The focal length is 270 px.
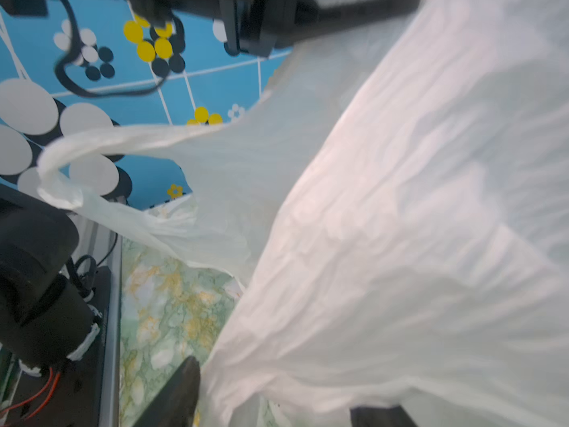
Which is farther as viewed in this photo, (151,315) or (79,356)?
(151,315)

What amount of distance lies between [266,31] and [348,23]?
0.141 feet

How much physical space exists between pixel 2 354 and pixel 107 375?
136 millimetres

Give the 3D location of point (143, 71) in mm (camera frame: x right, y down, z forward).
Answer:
(-240, -226, 449)

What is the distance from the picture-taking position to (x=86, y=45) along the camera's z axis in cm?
40.1

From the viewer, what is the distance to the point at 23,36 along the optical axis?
36.7 cm

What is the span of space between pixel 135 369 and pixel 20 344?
0.094 metres

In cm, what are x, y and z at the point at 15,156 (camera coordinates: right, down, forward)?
(-43.8, -8.7, 41.9)

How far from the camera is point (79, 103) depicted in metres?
0.428

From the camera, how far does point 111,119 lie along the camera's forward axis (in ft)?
1.497

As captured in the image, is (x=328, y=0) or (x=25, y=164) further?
(x=25, y=164)

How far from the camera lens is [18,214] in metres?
0.201

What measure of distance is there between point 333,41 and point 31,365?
0.343m

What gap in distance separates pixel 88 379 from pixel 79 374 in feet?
0.040

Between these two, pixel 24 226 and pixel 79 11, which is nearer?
pixel 24 226

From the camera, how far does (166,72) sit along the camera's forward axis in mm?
465

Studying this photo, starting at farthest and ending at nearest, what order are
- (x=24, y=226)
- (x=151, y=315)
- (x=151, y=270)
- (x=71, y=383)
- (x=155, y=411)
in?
(x=151, y=270) → (x=151, y=315) → (x=71, y=383) → (x=24, y=226) → (x=155, y=411)

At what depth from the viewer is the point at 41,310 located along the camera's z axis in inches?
8.66

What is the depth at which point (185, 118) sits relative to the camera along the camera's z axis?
1.677 ft

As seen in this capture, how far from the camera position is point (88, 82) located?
1.382 feet

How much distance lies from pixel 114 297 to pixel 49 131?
1.002 ft

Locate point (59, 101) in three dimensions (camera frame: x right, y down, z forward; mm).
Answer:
(-360, -167, 415)

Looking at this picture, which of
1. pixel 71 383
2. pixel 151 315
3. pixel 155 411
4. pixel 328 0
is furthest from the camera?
pixel 151 315
